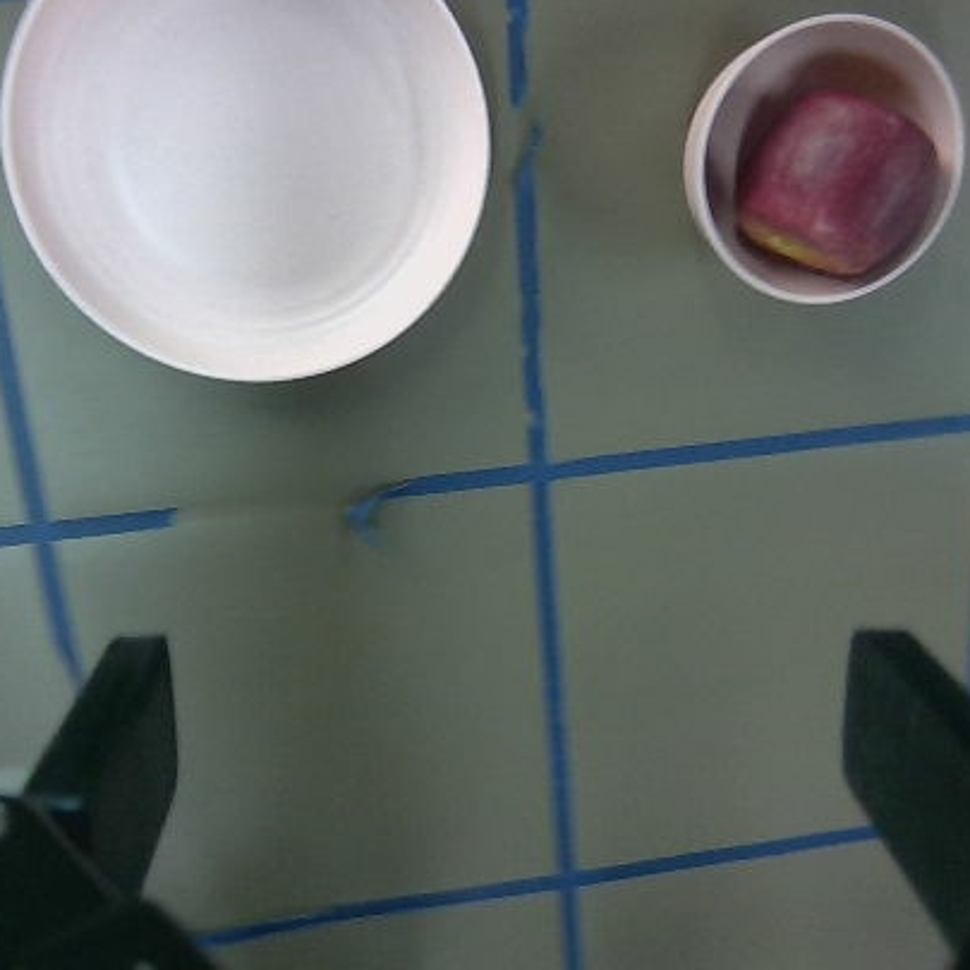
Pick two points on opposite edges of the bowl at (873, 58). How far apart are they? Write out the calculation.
True size ≈ 12.3 cm
Opposite edges: (708, 239), (949, 78)
Apparent size = √((949 − 708)² + (239 − 78)²) = 290 px
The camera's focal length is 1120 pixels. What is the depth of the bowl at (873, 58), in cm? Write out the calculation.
Distance = focal length × true size / apparent size = 1120 × 12.3 / 290 = 47.5 cm
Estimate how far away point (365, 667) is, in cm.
56.6
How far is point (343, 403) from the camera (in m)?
0.524
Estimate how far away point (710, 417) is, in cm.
55.6
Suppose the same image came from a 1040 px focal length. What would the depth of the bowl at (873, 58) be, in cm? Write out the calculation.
Distance = focal length × true size / apparent size = 1040 × 12.3 / 290 = 44.1 cm
